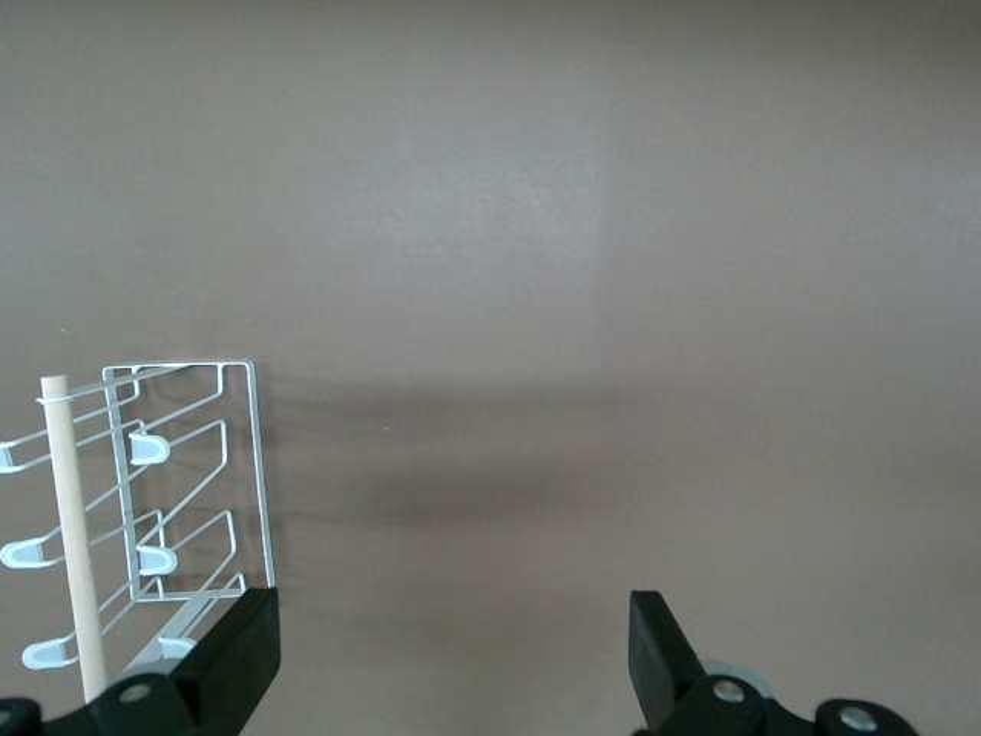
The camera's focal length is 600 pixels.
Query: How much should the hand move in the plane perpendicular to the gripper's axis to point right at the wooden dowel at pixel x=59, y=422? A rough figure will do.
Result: 267 millimetres left and 14 millimetres up, then it's aligned.
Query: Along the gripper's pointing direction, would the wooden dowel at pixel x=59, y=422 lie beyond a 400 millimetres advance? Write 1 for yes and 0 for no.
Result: 0
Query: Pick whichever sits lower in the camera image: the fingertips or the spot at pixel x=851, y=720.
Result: The spot at pixel x=851, y=720 is lower in the camera image.
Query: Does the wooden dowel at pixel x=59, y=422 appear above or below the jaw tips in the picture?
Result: In the picture, the wooden dowel at pixel x=59, y=422 is above the jaw tips.
